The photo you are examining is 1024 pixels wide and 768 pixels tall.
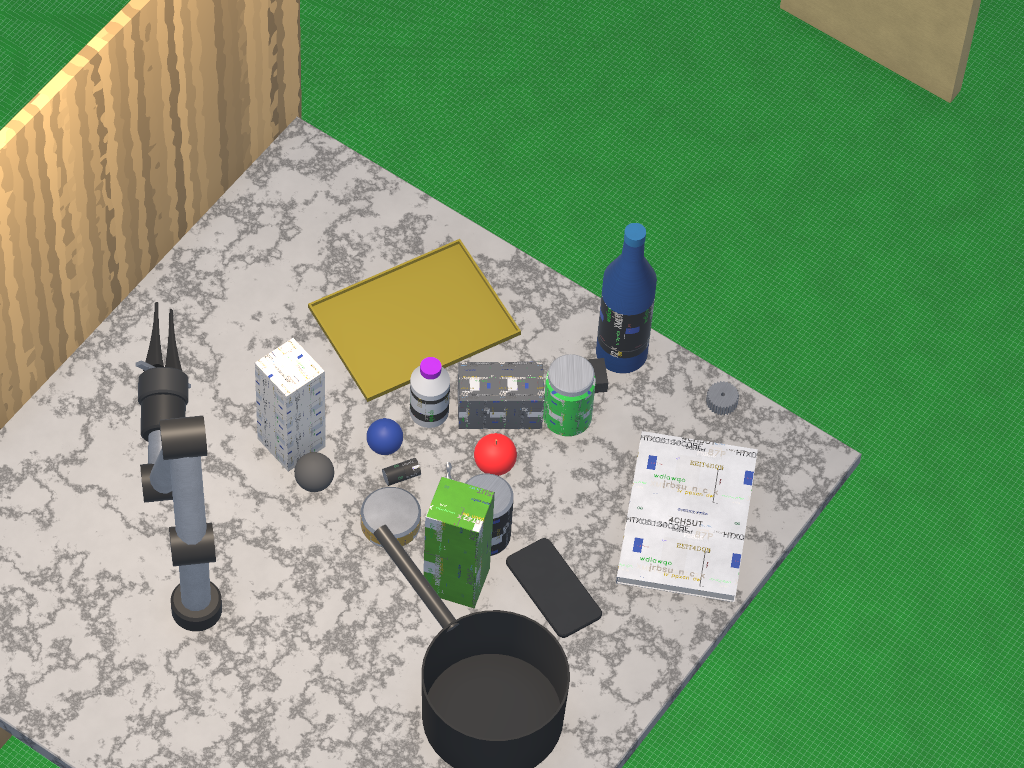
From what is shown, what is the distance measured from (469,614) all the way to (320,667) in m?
0.233

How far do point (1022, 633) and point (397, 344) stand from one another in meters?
1.330

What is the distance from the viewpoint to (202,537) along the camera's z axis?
4949mm

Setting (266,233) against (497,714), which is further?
(266,233)

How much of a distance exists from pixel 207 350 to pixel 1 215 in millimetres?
533

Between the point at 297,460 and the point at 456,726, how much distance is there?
475 millimetres

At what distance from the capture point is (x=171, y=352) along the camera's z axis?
5.239 meters

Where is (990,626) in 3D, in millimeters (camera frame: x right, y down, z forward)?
(791, 401, 6109)

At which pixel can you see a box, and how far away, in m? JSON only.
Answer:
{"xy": [458, 541], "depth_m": 5.006}

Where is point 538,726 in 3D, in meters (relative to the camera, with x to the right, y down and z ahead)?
(0.036, 0.467, 5.040)

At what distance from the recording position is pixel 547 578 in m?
5.164

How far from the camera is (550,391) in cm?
522.7

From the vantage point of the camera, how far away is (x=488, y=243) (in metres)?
5.485

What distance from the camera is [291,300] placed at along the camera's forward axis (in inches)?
213.21

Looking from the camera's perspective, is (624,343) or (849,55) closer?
(624,343)

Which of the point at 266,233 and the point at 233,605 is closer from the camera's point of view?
the point at 233,605

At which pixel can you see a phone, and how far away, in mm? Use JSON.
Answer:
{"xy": [554, 587], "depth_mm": 5157}

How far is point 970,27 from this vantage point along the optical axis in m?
6.539

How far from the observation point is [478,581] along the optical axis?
510.3 centimetres
